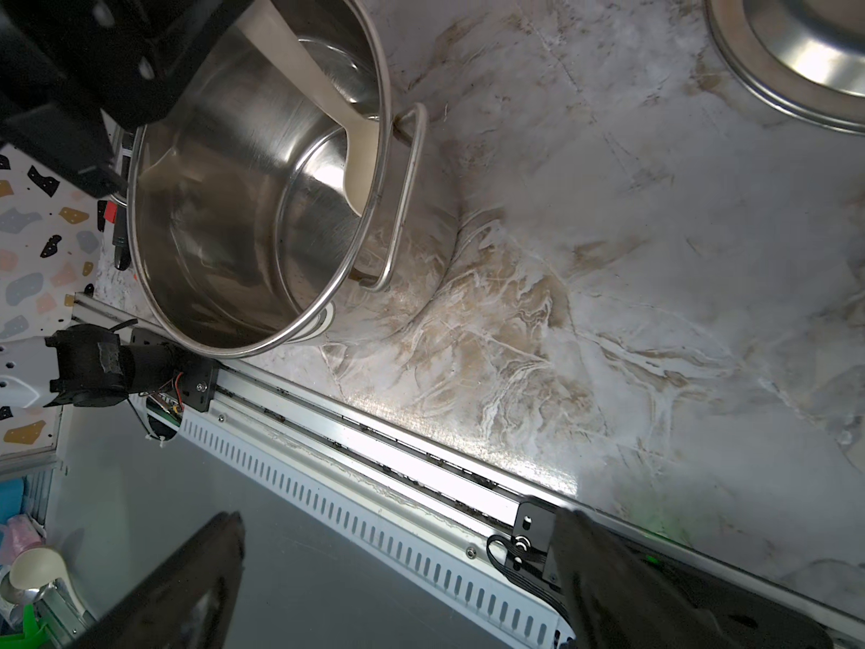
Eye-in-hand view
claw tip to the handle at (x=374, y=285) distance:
0.13 m
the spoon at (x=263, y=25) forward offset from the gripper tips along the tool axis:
0.13 m
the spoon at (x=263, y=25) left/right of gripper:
Left
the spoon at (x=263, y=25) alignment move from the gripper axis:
Left: 0.06 m; up: 0.13 m
